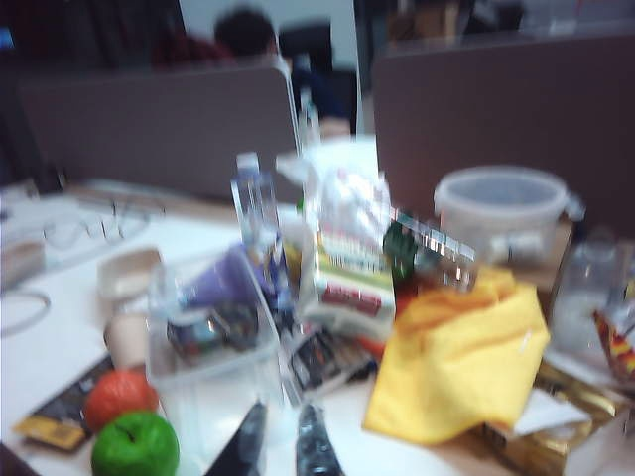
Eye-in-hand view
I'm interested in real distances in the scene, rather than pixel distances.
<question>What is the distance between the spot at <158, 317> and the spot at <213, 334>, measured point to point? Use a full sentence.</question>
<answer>In the real scene, the spot at <158, 317> and the spot at <213, 334> are separated by 12.0 cm, point to point.</answer>
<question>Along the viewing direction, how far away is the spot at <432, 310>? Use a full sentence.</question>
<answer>The z-distance from the camera to the spot at <432, 310> is 56.1 cm.</answer>
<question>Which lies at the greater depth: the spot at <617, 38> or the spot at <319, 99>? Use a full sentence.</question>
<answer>From the camera's viewpoint, the farther of the spot at <617, 38> and the spot at <319, 99> is the spot at <319, 99>.</answer>
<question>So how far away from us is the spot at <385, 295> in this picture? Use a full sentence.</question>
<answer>The spot at <385, 295> has a depth from the camera of 53.8 cm.</answer>
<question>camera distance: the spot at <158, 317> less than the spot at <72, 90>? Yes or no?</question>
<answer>Yes.</answer>
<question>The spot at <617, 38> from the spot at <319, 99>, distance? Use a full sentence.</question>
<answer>A straight line from the spot at <617, 38> to the spot at <319, 99> would be 125.0 cm long.</answer>
